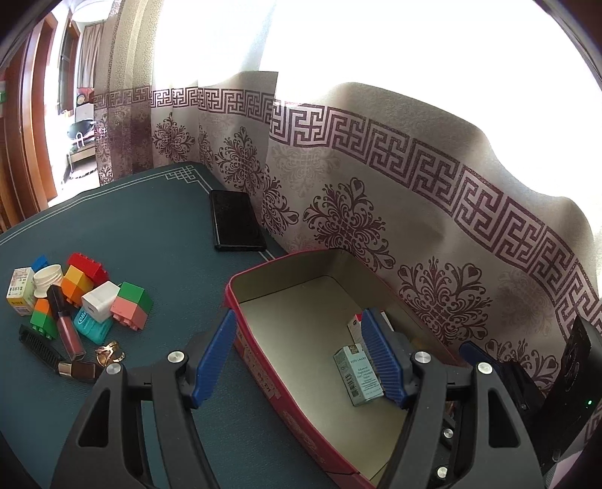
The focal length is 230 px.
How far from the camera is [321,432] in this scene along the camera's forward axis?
0.168m

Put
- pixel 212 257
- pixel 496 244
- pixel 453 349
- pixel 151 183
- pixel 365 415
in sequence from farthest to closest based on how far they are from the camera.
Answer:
pixel 151 183 > pixel 212 257 > pixel 453 349 > pixel 365 415 > pixel 496 244

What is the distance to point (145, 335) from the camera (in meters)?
0.198

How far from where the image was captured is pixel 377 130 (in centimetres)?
20.1

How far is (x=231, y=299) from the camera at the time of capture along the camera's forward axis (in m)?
0.193

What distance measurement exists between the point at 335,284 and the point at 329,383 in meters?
0.147

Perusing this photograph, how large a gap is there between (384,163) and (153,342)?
30.4 cm

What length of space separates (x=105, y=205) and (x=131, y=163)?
0.274 m

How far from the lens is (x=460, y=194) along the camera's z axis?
161mm

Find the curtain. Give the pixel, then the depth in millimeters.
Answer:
[376, 188], 228 millimeters

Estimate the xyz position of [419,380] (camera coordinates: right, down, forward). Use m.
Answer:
(0.043, 0.045, 0.064)

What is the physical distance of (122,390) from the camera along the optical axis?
0.162 feet

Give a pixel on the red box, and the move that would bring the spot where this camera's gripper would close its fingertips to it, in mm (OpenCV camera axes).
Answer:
(260, 354), offset (-28, 43, 31)

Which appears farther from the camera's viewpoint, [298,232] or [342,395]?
[298,232]

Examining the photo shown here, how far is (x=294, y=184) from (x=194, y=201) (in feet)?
0.737

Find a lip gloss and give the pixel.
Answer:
(68, 327)

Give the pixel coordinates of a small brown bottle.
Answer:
[77, 369]

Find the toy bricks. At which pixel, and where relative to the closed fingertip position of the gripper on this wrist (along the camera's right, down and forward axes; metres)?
(132,305), offset (-0.170, 0.021, 0.057)

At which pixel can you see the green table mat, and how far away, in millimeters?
[151, 233], 305 millimeters

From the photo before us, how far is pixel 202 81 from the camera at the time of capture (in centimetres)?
33.9

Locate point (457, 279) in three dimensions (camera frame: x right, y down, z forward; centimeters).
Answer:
(15.1, 2.7, 17.9)

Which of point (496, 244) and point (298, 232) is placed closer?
point (496, 244)

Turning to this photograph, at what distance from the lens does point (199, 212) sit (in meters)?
0.366
